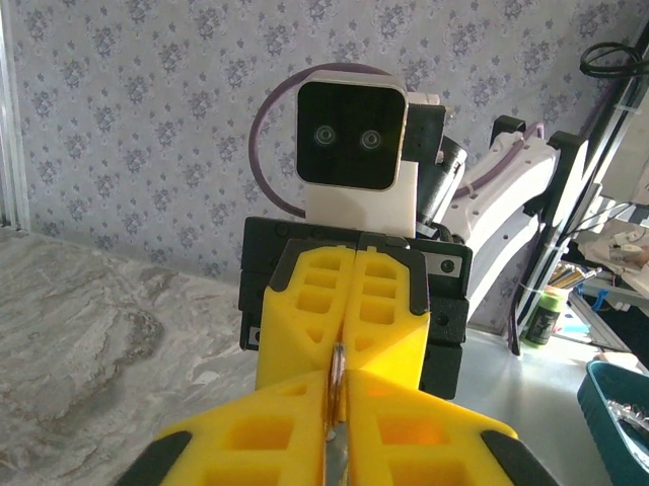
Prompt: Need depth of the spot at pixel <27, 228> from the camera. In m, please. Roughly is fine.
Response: I'd estimate 0.82m.

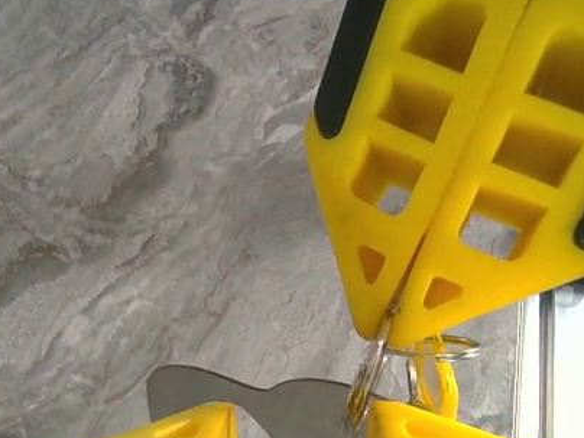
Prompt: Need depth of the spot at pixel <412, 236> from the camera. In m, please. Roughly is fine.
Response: I'd estimate 0.09m.

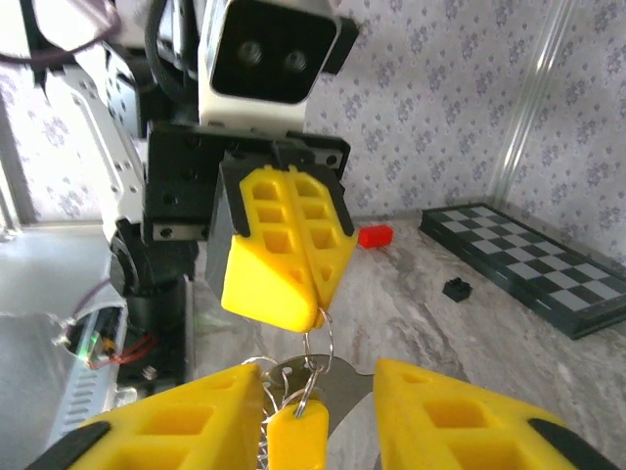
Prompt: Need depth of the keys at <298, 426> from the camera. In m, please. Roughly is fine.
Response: I'd estimate 0.12m.

